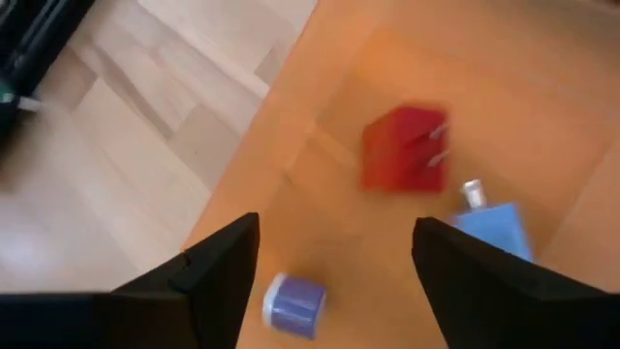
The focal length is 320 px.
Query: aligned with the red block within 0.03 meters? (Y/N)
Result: N
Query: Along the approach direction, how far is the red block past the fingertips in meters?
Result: About 0.07 meters along the axis.
